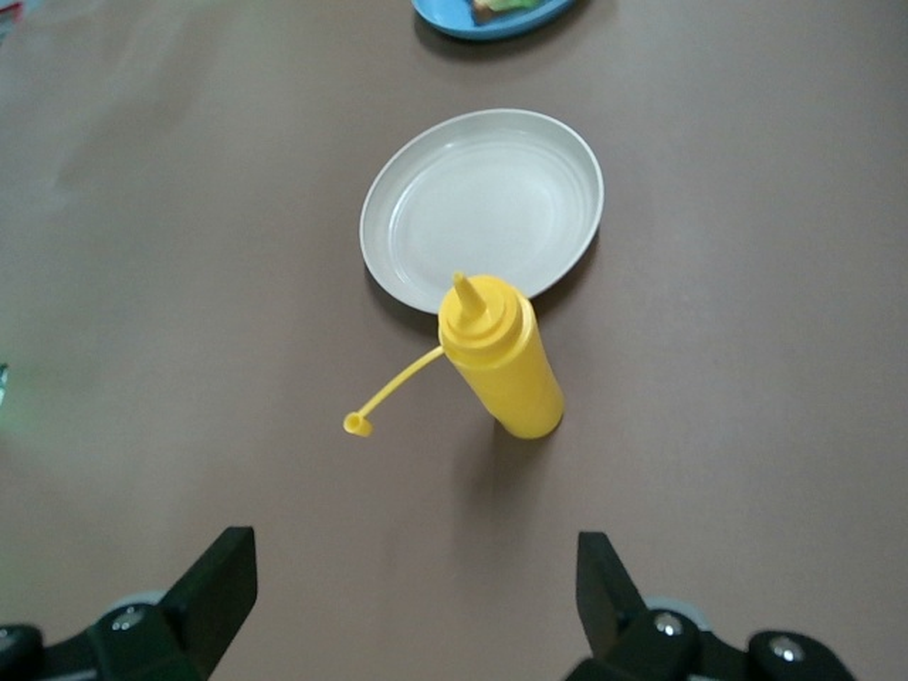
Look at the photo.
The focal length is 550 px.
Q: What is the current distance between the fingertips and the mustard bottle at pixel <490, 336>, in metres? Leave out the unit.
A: 0.107
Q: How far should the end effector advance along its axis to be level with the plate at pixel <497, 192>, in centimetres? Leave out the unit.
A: 31.2
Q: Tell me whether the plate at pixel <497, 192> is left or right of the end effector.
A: right
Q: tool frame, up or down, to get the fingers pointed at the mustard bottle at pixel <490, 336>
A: up
